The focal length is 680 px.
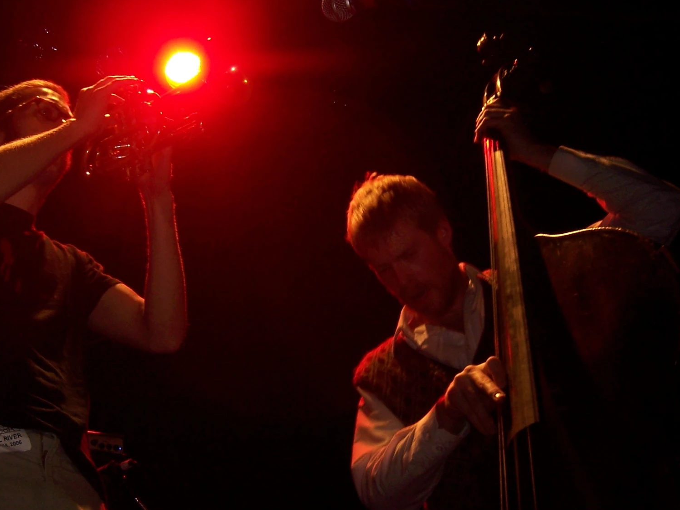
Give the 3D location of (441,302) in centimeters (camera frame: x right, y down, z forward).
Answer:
(37, 18, 250)

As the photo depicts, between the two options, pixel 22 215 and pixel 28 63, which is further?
pixel 28 63

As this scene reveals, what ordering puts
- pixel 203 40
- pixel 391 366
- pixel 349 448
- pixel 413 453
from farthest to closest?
pixel 349 448 > pixel 203 40 > pixel 391 366 > pixel 413 453

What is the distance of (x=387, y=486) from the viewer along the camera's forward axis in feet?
7.14

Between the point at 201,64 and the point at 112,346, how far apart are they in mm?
2149

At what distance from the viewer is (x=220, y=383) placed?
4760mm

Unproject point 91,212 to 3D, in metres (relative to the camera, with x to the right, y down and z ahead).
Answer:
(-1.71, -0.29, 4.55)

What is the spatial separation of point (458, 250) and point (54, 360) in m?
2.86

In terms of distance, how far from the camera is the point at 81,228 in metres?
4.51

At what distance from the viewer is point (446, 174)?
14.7ft

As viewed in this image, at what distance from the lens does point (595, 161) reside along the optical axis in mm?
2478

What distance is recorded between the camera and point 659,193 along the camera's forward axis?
2382mm

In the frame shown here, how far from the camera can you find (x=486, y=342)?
2.34m

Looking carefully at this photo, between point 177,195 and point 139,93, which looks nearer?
point 139,93

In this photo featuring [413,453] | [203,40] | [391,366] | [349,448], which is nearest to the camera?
[413,453]

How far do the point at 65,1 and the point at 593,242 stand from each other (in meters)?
3.10

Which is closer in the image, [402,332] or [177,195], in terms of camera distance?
[402,332]

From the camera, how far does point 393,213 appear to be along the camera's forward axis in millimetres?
2597

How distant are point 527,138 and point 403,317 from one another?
2.61 ft

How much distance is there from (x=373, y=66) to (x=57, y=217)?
2.32 metres

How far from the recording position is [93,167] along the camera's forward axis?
2.61m

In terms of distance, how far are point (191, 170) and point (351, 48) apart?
1396 mm

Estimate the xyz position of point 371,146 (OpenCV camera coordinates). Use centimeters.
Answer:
(21, -74, 464)
